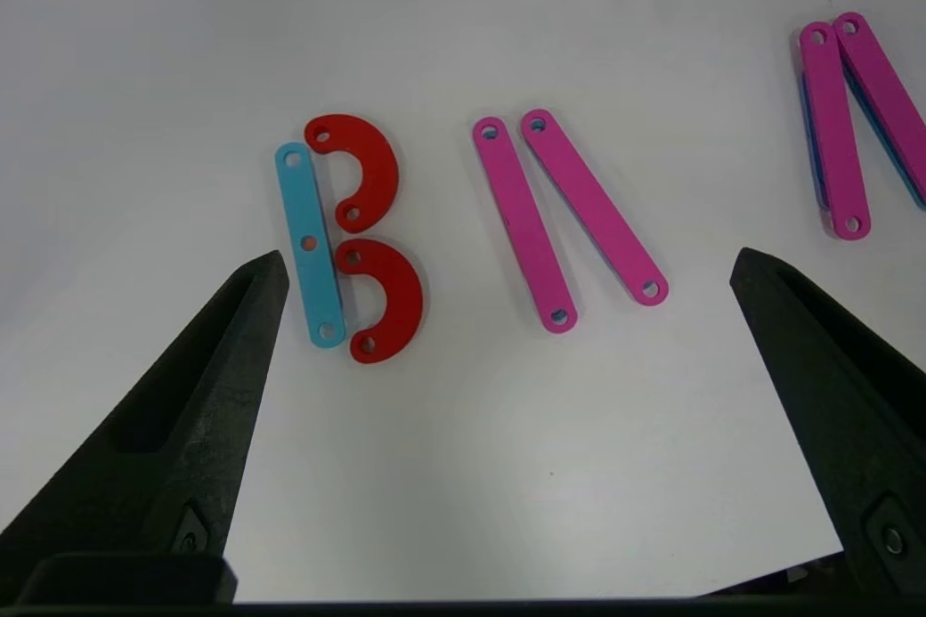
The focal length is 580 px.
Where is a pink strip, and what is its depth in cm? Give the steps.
Position in the image: (620, 246)
Edges: (527, 113), (659, 303)
Size in pixels = sqrt((659 - 527)^2 + (303 - 113)^2) = 231 px
Physical size ≈ 13.2 cm
Depth = focal length * physical size / size in pixels = 580 * 13.2 / 231 = 33.1 cm
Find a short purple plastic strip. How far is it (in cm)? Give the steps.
Position in the image: (841, 177)
Edges: (813, 23), (853, 239)
Size in pixels = sqrt((853 - 813)^2 + (239 - 23)^2) = 220 px
Physical size ≈ 13.1 cm
Depth = focal length * physical size / size in pixels = 580 * 13.1 / 220 = 34.5 cm
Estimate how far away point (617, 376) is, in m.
0.324
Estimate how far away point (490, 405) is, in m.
0.323
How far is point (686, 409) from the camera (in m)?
0.321
